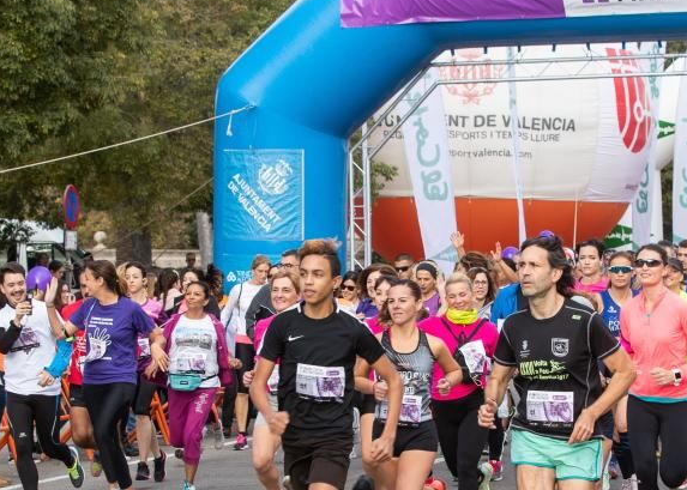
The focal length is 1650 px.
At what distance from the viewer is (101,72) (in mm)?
26525

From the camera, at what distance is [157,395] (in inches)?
697

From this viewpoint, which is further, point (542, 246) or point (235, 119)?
point (235, 119)

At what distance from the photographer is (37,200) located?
38018mm

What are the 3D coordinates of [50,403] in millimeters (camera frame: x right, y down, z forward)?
(-2062, 1114, 11548)

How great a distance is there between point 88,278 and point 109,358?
0.67 metres

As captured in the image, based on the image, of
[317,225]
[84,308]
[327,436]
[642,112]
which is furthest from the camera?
[642,112]

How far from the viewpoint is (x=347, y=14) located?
20783 millimetres

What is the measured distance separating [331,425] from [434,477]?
6658 millimetres

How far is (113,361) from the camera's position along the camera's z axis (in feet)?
37.9

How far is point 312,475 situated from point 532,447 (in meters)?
1.02

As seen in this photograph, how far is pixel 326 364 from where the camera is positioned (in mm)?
7490

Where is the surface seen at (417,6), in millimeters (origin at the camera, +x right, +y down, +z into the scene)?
(909, -2927, 20491)

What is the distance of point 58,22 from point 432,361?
17166 mm

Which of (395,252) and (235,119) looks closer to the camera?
(235,119)

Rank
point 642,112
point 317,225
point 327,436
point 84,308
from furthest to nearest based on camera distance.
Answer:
1. point 642,112
2. point 317,225
3. point 84,308
4. point 327,436

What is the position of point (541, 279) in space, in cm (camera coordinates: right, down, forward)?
(90, 16, 756)

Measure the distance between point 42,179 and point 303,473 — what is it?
2845 centimetres

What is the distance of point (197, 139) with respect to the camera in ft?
122

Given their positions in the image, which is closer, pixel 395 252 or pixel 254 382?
pixel 254 382

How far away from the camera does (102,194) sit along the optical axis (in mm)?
36805

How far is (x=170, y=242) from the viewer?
65.8 meters

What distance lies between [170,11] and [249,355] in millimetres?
22175
